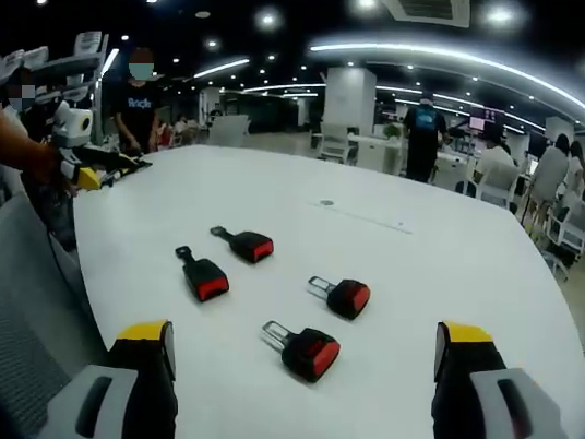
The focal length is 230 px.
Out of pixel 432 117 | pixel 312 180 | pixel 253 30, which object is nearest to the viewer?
pixel 312 180

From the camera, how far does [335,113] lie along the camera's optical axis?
5.382 meters

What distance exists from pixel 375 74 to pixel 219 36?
404.8 cm

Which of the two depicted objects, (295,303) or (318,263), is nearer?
(295,303)

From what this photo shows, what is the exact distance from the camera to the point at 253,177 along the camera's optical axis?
0.938 metres

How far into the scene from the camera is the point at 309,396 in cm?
17.8

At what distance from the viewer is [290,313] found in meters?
0.287

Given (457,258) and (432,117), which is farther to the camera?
(432,117)

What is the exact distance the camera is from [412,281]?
34.3 cm

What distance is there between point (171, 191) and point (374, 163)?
325.6 cm

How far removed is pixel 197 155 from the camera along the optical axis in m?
1.560

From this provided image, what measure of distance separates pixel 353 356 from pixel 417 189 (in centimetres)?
84.0

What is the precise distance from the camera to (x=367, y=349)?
23.0cm

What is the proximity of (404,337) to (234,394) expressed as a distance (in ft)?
0.694

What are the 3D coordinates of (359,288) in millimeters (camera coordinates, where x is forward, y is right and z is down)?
(289, 89, 92)

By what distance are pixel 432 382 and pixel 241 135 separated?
202.1cm

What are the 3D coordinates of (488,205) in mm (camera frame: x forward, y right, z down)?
(743, 856, -67)

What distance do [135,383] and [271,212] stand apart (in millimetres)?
565

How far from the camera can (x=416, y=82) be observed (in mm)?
4591

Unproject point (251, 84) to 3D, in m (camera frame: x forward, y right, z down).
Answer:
(6.094, -1.253, -4.091)

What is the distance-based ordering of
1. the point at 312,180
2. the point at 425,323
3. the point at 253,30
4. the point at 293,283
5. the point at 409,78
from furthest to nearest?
the point at 409,78
the point at 253,30
the point at 312,180
the point at 293,283
the point at 425,323

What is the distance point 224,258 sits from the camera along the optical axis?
0.402m

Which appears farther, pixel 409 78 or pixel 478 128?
pixel 409 78
